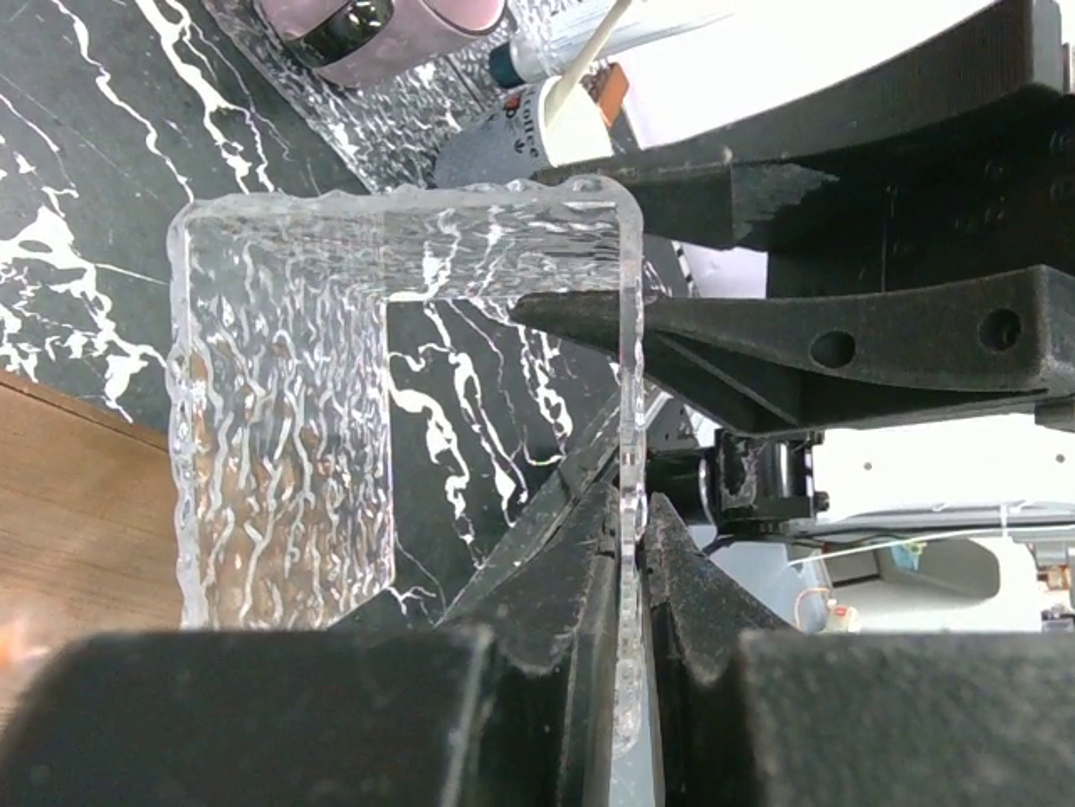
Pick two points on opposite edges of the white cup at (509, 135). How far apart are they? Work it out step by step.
Physical size ≈ 9.5 cm
Edge pixels: (438, 154), (598, 112)
Size in the image = √((598 − 438)² + (154 − 112)²) = 165 px
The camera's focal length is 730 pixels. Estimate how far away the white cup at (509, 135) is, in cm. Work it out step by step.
Distance from the camera = focal length × physical size ÷ size in the image = 730 × 9.5 ÷ 165 = 42.0 cm
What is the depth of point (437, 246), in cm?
14.5
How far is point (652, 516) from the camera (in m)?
0.119
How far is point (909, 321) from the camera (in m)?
0.144
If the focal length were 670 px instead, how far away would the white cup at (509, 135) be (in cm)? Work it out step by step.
Distance from the camera = focal length × physical size ÷ size in the image = 670 × 9.5 ÷ 165 = 38.6 cm
